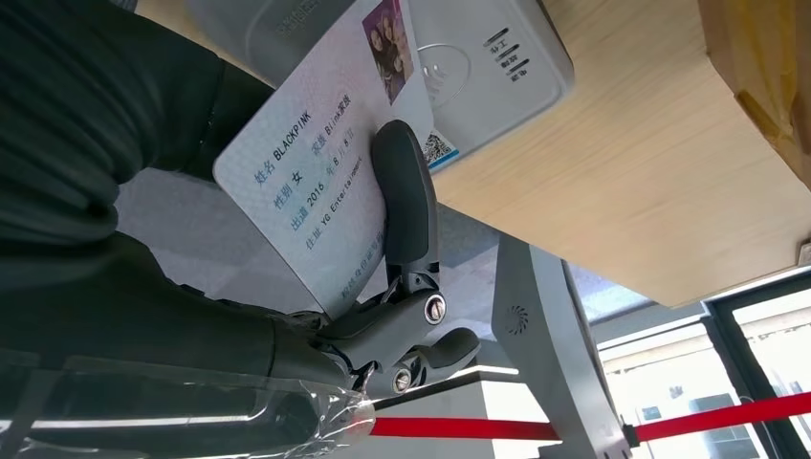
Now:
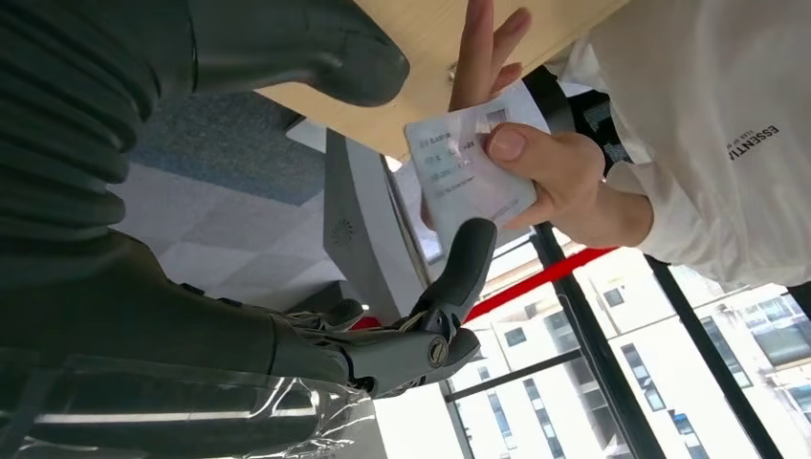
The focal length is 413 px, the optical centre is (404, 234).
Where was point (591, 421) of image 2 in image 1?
out of view
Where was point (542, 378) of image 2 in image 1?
out of view
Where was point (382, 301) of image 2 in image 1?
[561, 410]
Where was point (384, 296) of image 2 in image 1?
[565, 401]
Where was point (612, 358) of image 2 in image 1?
out of view
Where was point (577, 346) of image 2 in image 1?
out of view
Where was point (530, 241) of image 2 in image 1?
[700, 322]
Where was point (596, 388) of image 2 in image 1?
out of view
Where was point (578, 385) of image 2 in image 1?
out of view
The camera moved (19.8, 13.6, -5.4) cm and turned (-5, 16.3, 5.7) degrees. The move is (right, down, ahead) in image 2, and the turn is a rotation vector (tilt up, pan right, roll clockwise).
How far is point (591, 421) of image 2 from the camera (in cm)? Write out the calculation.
Match in image 1: out of view, so can't triangulate
Estimated depth ≈ 328.8 cm
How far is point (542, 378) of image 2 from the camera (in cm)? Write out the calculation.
Match in image 1: out of view, so can't triangulate
Estimated depth ≈ 356.6 cm
